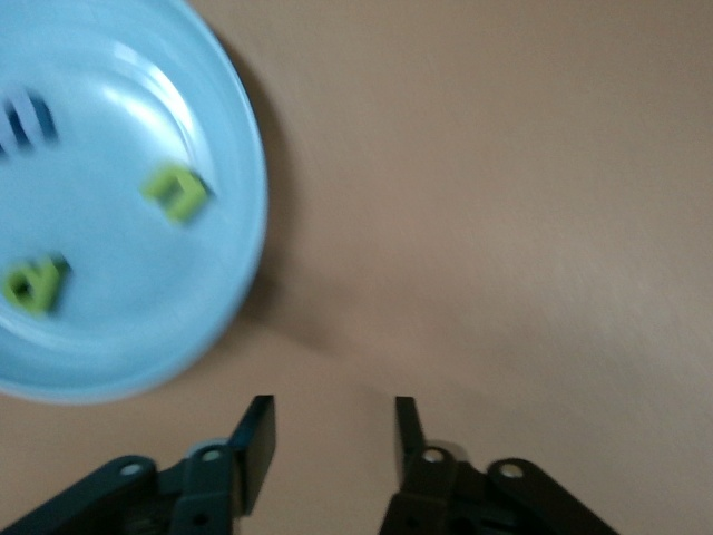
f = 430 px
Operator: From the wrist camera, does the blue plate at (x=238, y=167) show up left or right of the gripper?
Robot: Left.
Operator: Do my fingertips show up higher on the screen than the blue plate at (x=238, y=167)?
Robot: No.
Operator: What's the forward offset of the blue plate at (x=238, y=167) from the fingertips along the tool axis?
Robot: 3.8cm.
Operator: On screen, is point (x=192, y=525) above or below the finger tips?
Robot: Below.
